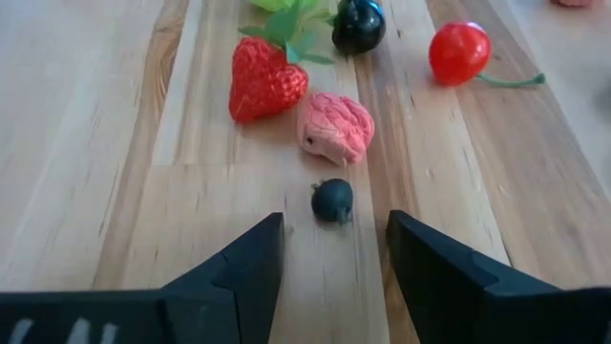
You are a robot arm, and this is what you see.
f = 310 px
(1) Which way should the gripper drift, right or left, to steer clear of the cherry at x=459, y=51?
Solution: left
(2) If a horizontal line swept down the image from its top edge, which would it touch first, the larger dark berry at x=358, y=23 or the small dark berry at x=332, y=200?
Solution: the larger dark berry
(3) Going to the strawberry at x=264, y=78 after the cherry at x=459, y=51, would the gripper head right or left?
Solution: left
